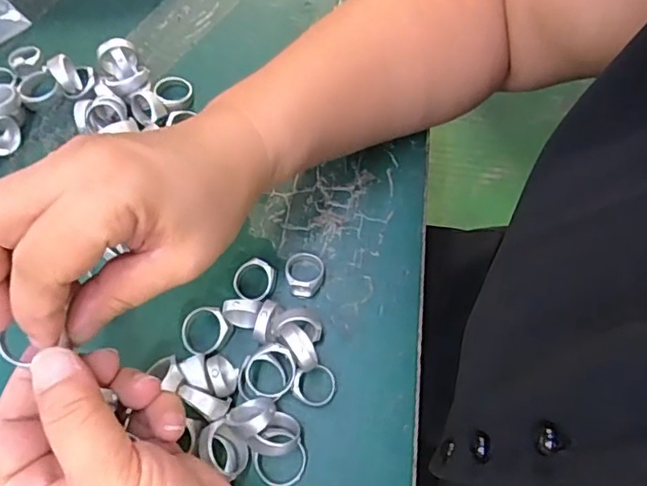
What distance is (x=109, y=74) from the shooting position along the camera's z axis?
1.115 feet

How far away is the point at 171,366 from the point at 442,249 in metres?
0.262

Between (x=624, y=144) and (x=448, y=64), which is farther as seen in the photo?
(x=448, y=64)

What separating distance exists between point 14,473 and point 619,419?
0.671ft

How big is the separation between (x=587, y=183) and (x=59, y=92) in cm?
30.4

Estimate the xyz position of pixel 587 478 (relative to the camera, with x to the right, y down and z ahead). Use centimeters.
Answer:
(8.2, 7.3, 17.0)

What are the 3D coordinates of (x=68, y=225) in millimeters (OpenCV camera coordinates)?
(-85, -6, 177)

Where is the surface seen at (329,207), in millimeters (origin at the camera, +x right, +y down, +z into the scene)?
(3, -21, 315)

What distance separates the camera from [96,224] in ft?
0.592

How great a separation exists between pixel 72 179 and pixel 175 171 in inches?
1.36

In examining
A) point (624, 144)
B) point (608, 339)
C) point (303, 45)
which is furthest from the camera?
point (303, 45)

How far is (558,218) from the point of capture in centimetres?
21.8

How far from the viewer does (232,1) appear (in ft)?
1.200

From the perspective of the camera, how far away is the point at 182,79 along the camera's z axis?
0.340 metres

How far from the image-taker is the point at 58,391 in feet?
0.625

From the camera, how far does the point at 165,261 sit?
8.30 inches

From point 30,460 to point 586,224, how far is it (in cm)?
22.2

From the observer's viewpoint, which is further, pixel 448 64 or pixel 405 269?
pixel 405 269

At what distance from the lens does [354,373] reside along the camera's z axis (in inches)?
11.19

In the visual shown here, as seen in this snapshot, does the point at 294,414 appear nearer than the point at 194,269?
No

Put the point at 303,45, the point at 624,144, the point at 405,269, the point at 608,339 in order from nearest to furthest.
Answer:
the point at 608,339 < the point at 624,144 < the point at 303,45 < the point at 405,269

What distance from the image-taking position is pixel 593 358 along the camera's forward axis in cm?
18.1

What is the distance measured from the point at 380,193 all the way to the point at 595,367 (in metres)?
0.165
